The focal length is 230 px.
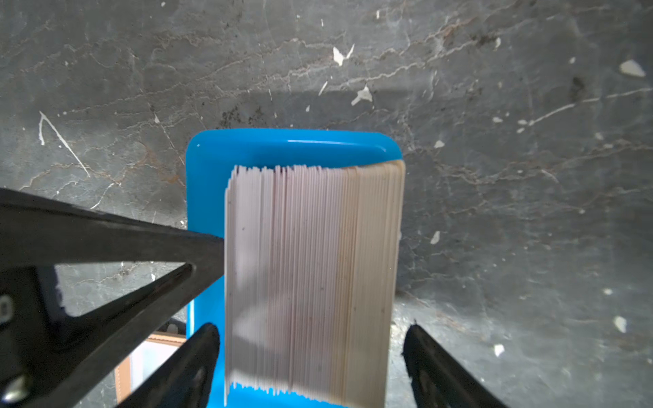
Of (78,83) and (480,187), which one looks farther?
(78,83)

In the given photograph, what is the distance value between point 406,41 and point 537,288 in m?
0.132

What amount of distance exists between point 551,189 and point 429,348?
0.094m

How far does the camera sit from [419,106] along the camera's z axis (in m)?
0.118

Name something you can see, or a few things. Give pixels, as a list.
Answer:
- small blue tray (283, 148)

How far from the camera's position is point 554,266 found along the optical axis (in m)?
0.110

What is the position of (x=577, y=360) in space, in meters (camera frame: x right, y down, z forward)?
(0.128, 0.070, 0.111)

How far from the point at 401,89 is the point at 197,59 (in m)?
0.127

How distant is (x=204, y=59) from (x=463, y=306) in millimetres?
203

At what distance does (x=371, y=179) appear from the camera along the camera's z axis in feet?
0.253

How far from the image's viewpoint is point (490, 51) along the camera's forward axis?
10.9cm

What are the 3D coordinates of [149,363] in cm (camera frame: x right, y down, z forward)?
(-11.9, 10.7, 16.5)

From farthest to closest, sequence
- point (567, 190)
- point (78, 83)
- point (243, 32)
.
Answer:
1. point (78, 83)
2. point (243, 32)
3. point (567, 190)

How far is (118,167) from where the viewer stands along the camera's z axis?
17.0 centimetres

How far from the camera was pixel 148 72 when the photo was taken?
156 mm

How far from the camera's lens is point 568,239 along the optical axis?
108mm

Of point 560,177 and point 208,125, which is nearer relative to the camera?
point 560,177

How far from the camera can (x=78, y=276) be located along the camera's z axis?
0.621 feet
